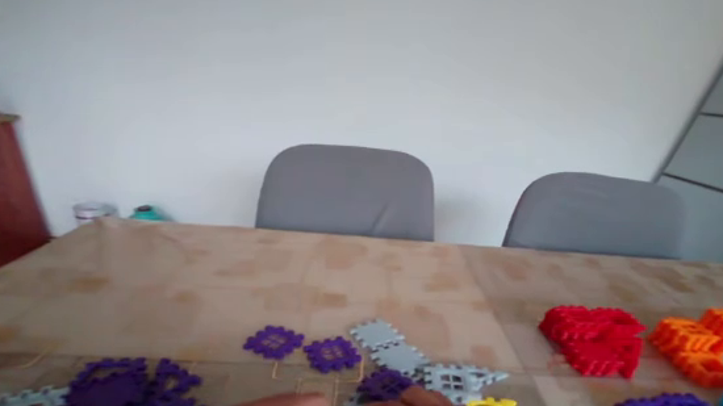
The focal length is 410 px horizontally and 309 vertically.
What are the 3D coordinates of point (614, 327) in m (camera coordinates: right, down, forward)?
(0.314, 0.204, 0.468)

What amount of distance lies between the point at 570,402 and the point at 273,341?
321 mm

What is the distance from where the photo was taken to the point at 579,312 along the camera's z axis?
0.483 m

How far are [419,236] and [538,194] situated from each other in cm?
31.3

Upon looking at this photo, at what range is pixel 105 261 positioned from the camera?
2.018ft

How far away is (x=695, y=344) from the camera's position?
0.453 meters

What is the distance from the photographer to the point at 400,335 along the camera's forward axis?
0.467 metres

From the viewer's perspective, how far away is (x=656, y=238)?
93.8cm

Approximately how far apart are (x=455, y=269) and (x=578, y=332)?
0.787 feet

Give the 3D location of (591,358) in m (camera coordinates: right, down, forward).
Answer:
(0.261, 0.233, 0.427)

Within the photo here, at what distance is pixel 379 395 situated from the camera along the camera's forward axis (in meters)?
0.355

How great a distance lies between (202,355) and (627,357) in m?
0.468

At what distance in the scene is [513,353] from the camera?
1.482 feet

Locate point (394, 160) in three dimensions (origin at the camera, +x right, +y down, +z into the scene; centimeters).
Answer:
(7.9, -12.7, 96.1)

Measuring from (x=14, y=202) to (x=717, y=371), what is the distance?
6.745 ft

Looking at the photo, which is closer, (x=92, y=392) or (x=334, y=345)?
(x=92, y=392)

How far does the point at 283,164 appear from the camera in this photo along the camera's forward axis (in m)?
0.967

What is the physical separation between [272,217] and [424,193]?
367 mm

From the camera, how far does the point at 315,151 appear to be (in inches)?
37.94
